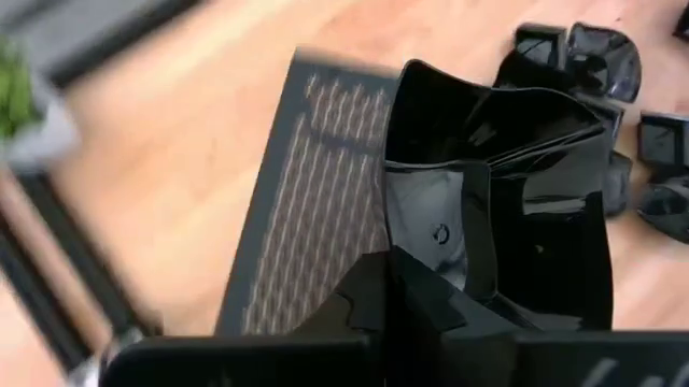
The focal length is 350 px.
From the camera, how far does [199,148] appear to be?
39.4cm

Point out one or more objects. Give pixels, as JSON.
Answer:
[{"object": "mini plate", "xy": [506, 204]}]

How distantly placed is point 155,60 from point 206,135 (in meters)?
0.116

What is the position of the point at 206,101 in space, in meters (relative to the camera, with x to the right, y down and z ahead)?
(-0.164, -0.111, 0.405)

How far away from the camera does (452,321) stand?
0.061 metres

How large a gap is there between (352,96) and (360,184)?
64 millimetres

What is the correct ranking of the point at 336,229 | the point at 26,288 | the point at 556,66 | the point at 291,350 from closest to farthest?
the point at 291,350 → the point at 336,229 → the point at 26,288 → the point at 556,66

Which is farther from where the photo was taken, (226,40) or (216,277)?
(226,40)

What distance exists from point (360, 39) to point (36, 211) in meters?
0.404

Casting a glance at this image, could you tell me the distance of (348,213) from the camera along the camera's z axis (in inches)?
9.08

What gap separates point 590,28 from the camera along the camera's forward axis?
421 millimetres

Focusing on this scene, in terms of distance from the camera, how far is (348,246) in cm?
22.7

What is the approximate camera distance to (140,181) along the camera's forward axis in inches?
15.13

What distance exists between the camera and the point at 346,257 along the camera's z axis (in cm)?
22.5

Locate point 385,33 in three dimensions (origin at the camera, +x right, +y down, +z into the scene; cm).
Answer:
(4.8, -20.1, 42.8)

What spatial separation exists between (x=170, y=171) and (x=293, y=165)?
0.222 meters

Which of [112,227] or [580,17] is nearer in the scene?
[112,227]

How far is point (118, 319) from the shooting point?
1.135 feet
